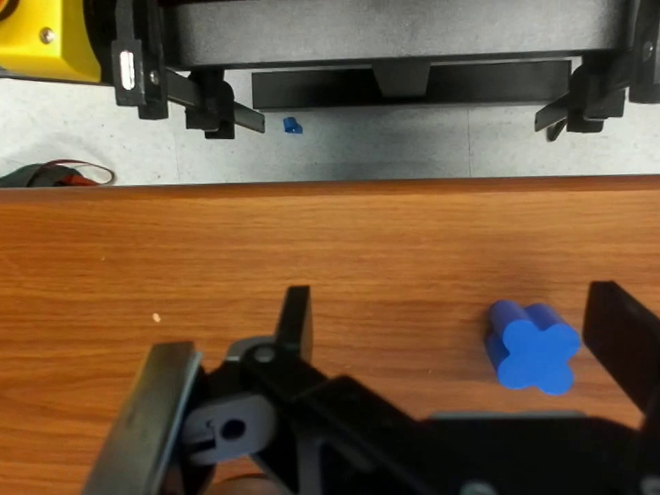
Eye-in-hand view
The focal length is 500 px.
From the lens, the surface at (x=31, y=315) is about 33 centimetres away.
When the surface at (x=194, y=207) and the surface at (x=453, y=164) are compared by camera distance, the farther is the surface at (x=453, y=164).
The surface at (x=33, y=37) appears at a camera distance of 26 centimetres.
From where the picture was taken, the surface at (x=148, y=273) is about 31 centimetres away.
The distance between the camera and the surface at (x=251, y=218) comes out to 30 centimetres.
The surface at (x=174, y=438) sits 9 centimetres from the camera.
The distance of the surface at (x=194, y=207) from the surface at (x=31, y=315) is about 13 centimetres.
